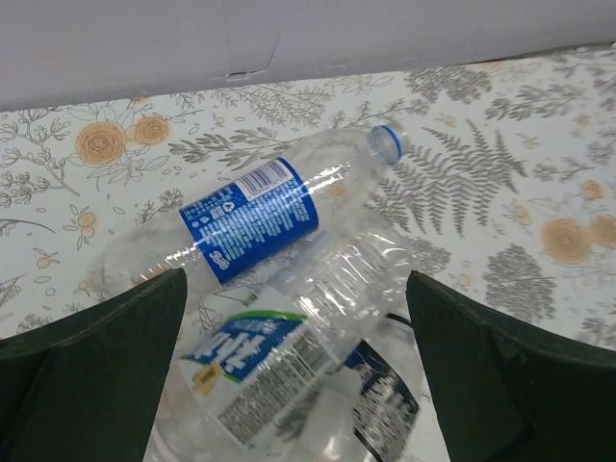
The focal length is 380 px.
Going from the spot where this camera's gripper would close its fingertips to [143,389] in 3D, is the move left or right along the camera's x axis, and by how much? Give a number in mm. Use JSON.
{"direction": "left", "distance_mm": 45}

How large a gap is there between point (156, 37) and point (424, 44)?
0.764 feet

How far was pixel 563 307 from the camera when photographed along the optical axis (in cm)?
29.2

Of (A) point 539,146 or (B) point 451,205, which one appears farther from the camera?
(A) point 539,146

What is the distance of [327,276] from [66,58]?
253 millimetres

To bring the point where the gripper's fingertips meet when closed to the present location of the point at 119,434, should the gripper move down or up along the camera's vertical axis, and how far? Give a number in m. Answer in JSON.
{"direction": "down", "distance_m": 0.034}

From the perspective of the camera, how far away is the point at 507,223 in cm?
30.9

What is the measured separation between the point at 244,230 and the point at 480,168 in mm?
216

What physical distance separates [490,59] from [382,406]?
0.341 m

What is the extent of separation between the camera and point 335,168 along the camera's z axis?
284 mm

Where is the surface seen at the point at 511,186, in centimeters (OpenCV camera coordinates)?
(18.0, -4.1, 31.9)

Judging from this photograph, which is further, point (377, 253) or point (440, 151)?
point (440, 151)

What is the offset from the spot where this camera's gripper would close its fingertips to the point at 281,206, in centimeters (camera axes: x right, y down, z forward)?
(-1.0, -3.6, 8.8)

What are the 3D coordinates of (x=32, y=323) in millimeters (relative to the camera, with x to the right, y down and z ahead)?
(-188, 63, 262)

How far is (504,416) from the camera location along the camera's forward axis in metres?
0.080

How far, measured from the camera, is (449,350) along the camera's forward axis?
0.109 m

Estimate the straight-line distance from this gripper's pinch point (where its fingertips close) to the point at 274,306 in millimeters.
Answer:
69

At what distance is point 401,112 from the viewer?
33.3cm

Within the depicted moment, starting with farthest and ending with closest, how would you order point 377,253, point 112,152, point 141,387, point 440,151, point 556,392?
point 440,151 > point 112,152 > point 377,253 > point 141,387 > point 556,392

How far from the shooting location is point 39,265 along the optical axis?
10.77 inches

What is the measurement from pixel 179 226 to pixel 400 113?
217 mm

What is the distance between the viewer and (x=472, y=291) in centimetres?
29.1

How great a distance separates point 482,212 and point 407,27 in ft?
0.554

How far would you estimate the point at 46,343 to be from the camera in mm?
77

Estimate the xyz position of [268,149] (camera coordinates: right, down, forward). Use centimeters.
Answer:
(-2.7, -7.0, 31.3)

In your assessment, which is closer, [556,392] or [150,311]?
[556,392]

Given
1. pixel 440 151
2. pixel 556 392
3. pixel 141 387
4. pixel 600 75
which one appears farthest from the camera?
pixel 600 75
